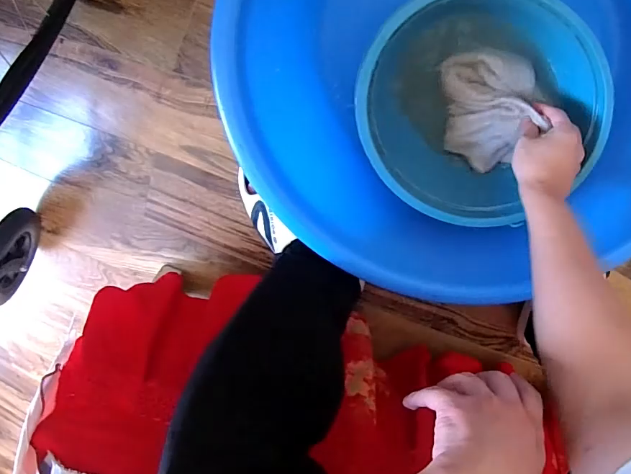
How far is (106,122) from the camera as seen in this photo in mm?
633

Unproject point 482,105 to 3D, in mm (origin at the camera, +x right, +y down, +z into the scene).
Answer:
(202, -170, 512)

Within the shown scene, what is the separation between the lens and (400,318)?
744mm

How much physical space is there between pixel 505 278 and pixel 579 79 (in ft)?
0.874

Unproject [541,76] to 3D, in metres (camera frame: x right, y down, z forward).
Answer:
(0.276, -0.215, 0.487)

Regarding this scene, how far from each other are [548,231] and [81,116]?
687 millimetres

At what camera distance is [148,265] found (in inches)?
29.78

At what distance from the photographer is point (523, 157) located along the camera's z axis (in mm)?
420

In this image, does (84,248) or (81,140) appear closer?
(81,140)

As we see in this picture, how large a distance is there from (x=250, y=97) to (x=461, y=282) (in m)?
0.317

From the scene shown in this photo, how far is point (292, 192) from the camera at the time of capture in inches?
18.85

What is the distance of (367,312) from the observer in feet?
2.489

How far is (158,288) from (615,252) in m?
0.649

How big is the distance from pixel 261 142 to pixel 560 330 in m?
0.332

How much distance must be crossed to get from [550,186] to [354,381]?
400mm

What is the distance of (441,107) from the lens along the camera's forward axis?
53.1 centimetres

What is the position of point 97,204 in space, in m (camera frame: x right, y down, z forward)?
(-0.394, -0.064, 0.718)

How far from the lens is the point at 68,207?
72.5cm

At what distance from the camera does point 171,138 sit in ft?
2.103
